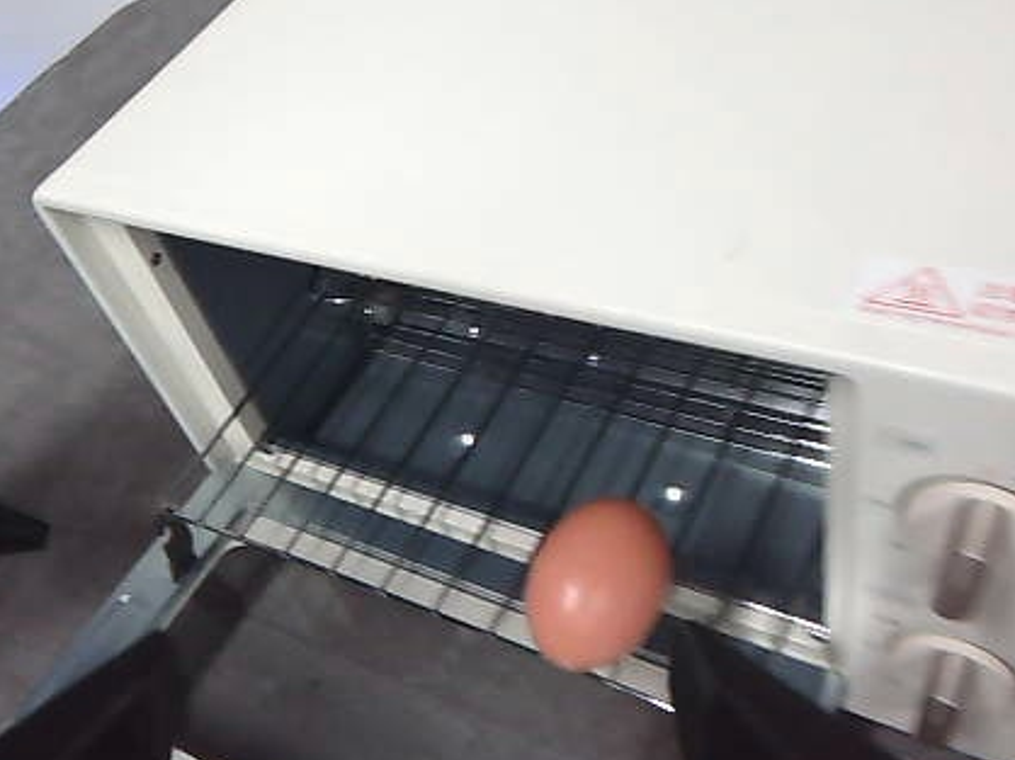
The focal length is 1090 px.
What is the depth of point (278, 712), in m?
0.469
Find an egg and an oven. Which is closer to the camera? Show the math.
Egg: pixel (600, 574), depth ≈ 36.5 cm
Oven: pixel (761, 227), depth ≈ 29.1 cm
Depths: 29.1 < 36.5
Closer: oven
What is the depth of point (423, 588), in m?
0.446
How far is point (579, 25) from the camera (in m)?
0.382
